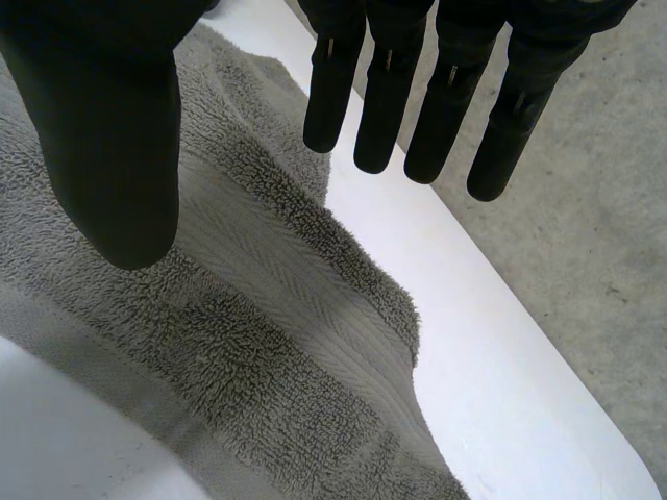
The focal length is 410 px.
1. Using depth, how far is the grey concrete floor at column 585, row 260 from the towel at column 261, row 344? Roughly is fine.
Estimated: 54 centimetres.
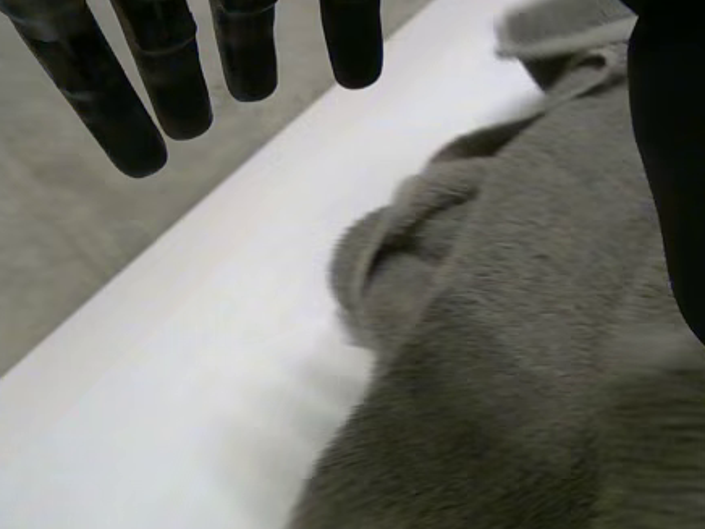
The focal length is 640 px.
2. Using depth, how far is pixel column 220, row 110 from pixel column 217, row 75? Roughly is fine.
Estimated: 4 centimetres.
